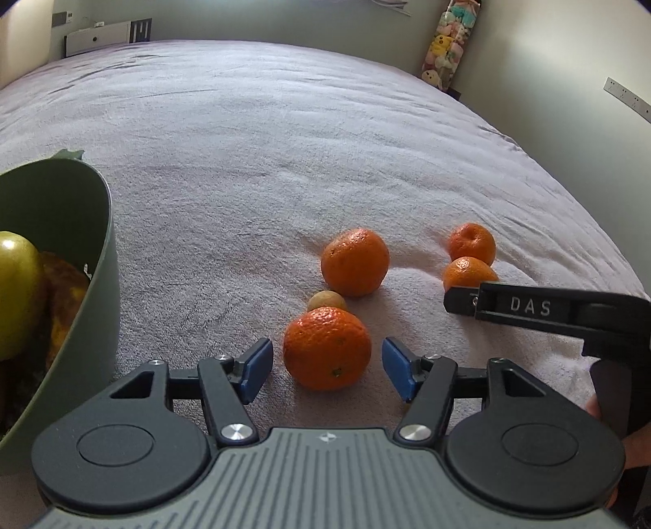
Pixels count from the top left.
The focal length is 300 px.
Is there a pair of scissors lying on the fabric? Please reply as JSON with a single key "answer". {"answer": "no"}
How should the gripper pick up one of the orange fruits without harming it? Close the jaws gently around its middle and lift slowly so the skin isn't squashed.
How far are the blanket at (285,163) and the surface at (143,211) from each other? It comes to 15.5 cm.
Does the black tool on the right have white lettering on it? Yes, it does.
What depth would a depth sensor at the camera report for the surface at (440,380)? Around 8.5 cm.
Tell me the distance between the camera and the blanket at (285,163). Maybe 30.5 cm.
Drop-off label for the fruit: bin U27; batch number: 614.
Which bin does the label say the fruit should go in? Bin U27
